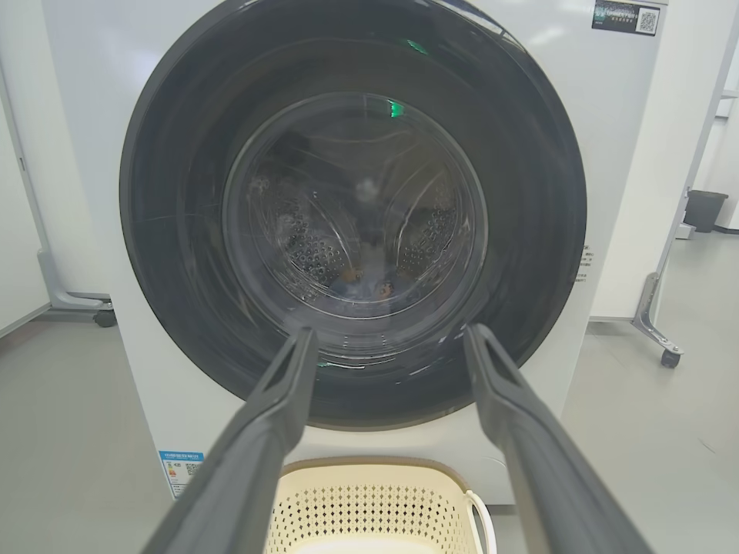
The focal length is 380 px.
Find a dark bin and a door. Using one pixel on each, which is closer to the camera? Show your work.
Dark bin: pixel (703, 209), depth ≈ 236.8 cm
Door: pixel (352, 230), depth ≈ 43.0 cm
Comparison: 43.0 < 236.8
Answer: door
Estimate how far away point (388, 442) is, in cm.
50.6
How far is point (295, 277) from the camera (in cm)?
45.0
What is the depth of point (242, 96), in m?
0.332
